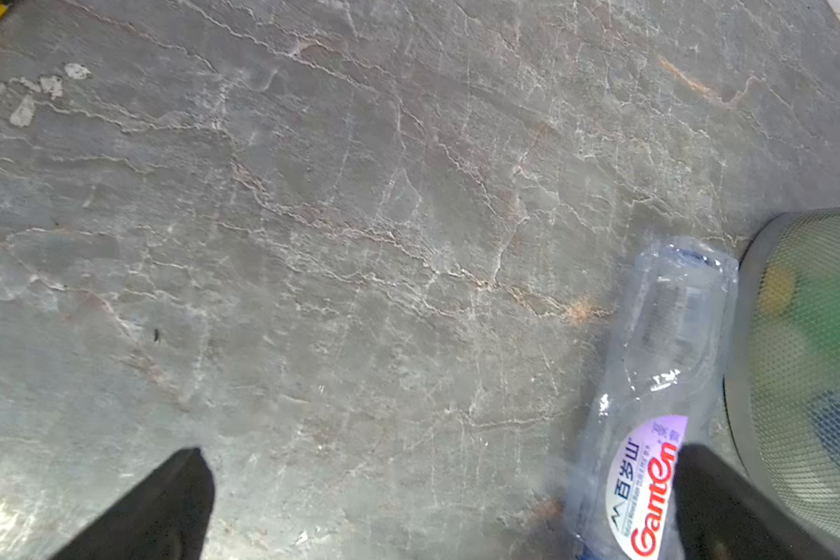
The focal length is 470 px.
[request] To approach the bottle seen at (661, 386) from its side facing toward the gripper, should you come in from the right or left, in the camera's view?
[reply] left
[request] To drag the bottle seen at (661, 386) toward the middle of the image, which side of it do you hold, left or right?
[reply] left
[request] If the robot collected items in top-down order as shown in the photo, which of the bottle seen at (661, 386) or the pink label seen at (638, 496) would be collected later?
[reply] the pink label
